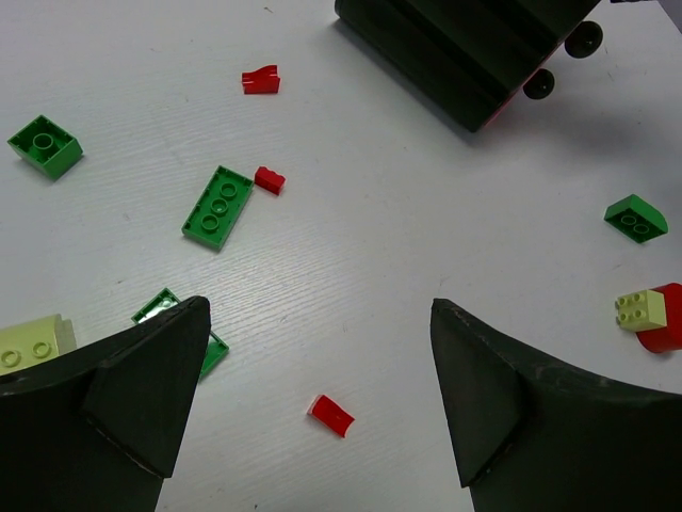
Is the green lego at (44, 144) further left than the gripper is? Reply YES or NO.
YES
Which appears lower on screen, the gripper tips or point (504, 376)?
In the image, point (504, 376) appears lower than the gripper tips.
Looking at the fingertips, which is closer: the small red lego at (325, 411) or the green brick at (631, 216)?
It would be the small red lego.
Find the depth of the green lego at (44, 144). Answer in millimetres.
Around 311 mm.
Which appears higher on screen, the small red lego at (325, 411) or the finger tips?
The finger tips are higher in the image.
